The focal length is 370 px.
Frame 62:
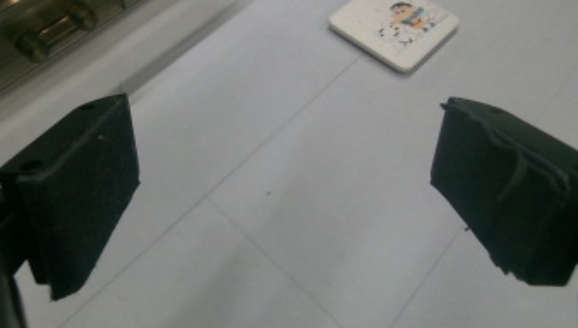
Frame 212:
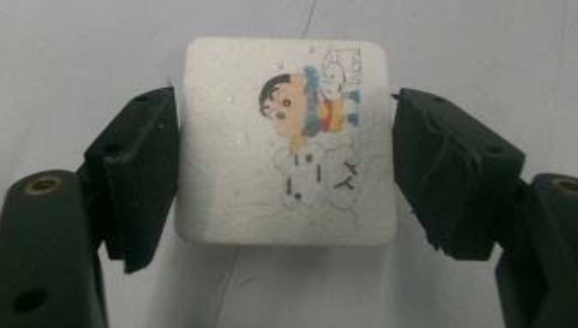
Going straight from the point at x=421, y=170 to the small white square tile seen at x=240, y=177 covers four centimetres.
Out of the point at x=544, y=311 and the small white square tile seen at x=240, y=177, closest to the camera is the point at x=544, y=311.
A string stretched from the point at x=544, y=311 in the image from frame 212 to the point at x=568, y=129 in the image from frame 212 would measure ten centimetres.
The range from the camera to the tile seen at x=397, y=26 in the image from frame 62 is twenty-two centimetres.
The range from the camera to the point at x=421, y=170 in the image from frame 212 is nine centimetres.
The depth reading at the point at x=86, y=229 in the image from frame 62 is seven centimetres.
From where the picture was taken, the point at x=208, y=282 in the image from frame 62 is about fifteen centimetres away.
